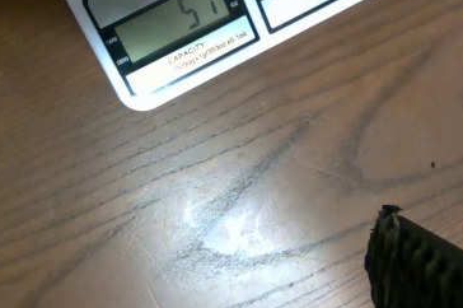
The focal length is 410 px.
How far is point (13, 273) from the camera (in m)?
0.212
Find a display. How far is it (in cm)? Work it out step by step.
Pixel: (174, 19)
Opposite edges: (164, 2), (181, 37)
Size in the image = sqrt((181 - 164)**2 + (37 - 2)**2) = 39 px
Actual size ~ 1.7 cm
Distance from the camera = focal length * actual size / size in the image = 410 * 1.7 / 39 = 17.9 cm
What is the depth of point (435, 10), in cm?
23.0
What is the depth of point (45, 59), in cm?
20.3
